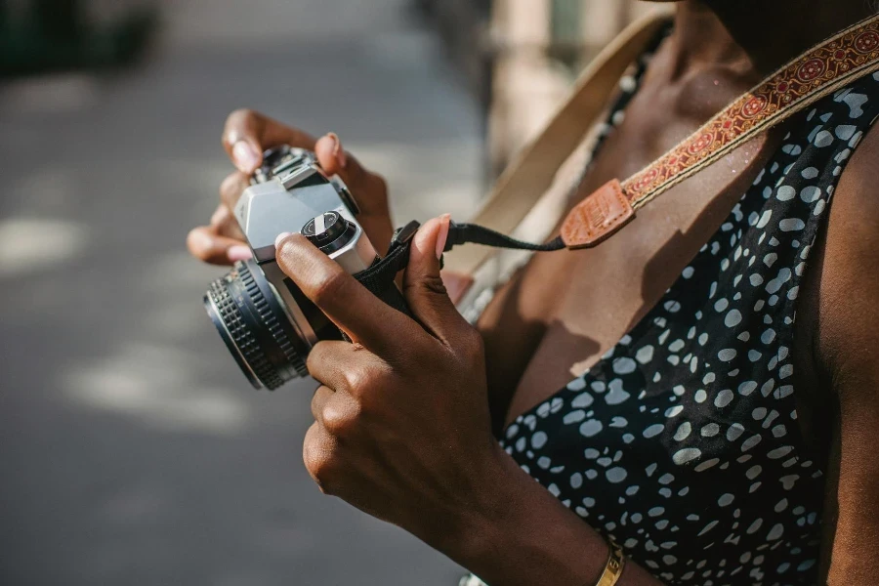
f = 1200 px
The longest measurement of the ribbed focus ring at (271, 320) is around 2.5 inches.
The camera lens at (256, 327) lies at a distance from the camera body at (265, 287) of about 0.8 inches.
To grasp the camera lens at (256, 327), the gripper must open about 2.4 inches.
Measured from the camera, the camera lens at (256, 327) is 22.9 inches away.
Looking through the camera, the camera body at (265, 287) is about 22.8 inches away.
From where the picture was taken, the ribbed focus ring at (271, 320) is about 22.8 inches away.
